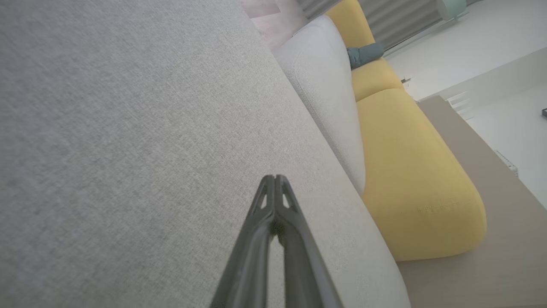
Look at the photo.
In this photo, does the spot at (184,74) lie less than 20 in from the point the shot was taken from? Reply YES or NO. YES
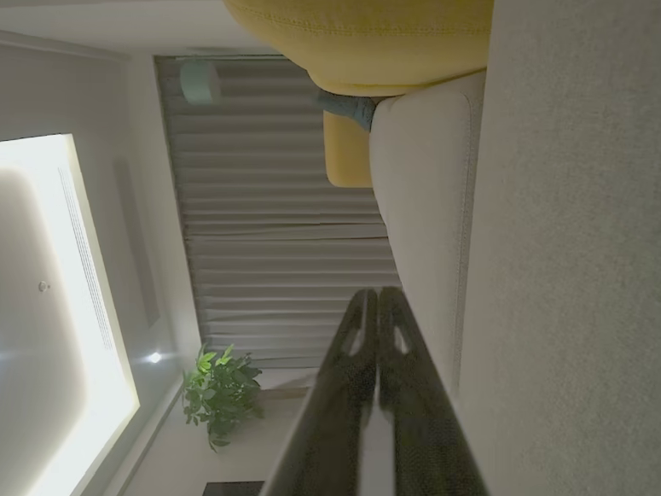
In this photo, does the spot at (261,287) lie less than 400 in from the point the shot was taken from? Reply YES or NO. YES
